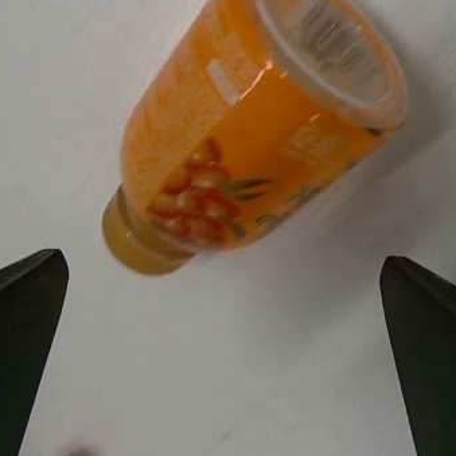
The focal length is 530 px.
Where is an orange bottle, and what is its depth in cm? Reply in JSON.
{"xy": [279, 90], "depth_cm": 12.0}
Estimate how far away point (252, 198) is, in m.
0.143
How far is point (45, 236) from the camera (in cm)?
26.5
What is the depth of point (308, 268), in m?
0.221
